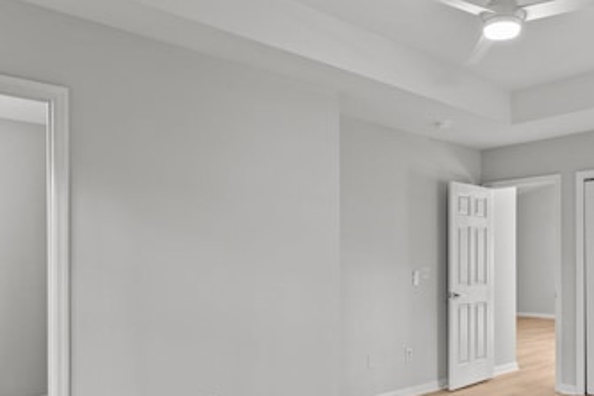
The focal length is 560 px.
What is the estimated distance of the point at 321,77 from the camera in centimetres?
392

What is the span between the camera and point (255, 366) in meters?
3.66

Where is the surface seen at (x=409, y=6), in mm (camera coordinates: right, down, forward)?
(692, -1139, 3470)

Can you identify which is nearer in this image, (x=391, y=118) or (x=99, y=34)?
(x=99, y=34)

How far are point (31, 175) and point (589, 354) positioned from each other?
5.52m

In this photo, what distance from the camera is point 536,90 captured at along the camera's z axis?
4.81 metres

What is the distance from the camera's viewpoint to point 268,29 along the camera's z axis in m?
3.40

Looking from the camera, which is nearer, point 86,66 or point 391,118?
point 86,66

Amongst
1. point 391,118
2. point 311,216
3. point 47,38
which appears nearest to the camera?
point 47,38

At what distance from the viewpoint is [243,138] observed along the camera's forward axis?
3.77 m

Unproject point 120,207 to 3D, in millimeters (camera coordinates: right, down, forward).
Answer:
(-944, 69, 3231)

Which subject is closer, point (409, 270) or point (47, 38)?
point (47, 38)

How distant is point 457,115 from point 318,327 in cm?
215

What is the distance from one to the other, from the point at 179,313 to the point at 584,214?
3897mm

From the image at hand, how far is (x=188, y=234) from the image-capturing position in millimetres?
3451

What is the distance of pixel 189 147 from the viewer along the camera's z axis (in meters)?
3.53

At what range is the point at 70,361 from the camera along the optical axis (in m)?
2.98

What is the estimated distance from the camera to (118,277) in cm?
318

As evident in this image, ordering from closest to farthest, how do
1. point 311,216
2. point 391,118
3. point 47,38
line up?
point 47,38
point 311,216
point 391,118

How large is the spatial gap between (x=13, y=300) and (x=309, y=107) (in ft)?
10.9

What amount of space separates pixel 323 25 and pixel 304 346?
214 centimetres

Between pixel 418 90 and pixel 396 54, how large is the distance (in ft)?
1.01

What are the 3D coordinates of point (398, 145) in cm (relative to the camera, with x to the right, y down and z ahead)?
(97, -49, 530)
